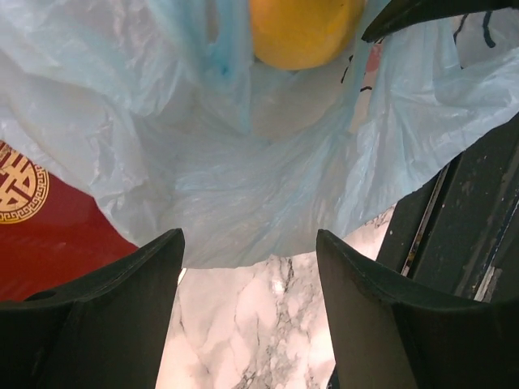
**Question:** Is a small leftward camera yaw a good way to centre the bag at <132, 103>?
**Answer:** Yes

**Question:** If the robot shifts sideways to the camera's left, does it go toward or away from the bag at <132, 103>?
**Answer:** Toward

